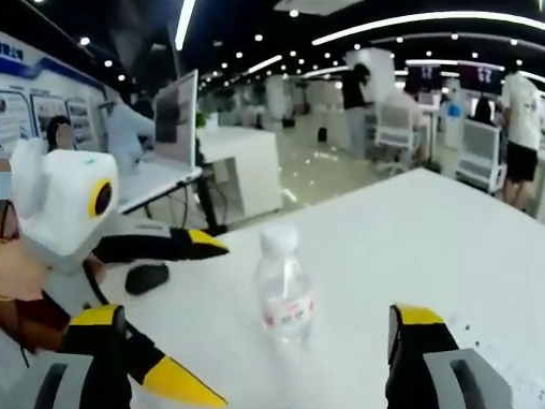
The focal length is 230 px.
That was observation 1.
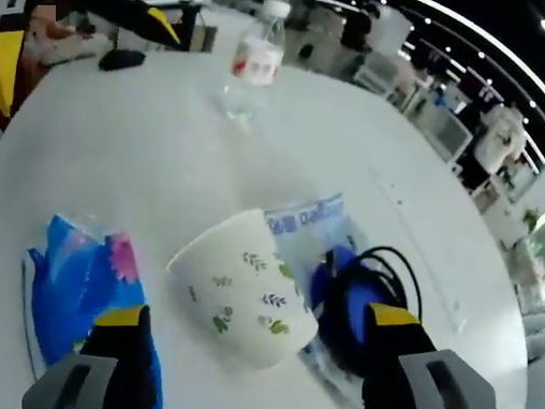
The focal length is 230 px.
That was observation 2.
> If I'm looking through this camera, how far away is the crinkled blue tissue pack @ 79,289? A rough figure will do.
approximately 0.10 m
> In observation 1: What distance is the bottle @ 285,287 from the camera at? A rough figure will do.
approximately 0.20 m
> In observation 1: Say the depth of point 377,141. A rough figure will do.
approximately 2.58 m
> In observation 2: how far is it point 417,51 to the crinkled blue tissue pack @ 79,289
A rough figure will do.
approximately 3.67 m
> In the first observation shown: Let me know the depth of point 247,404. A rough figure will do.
approximately 0.18 m
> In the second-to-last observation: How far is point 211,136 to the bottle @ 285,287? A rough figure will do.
approximately 2.45 m
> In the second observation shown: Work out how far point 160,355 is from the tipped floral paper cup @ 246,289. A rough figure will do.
approximately 0.08 m
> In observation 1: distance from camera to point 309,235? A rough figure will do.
approximately 0.48 m
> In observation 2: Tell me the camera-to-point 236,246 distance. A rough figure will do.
approximately 0.11 m
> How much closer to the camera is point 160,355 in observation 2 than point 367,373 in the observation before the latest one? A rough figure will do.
0.09 m
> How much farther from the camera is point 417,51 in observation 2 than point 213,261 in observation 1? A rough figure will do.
1.69 m
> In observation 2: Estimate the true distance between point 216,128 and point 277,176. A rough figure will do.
approximately 0.10 m
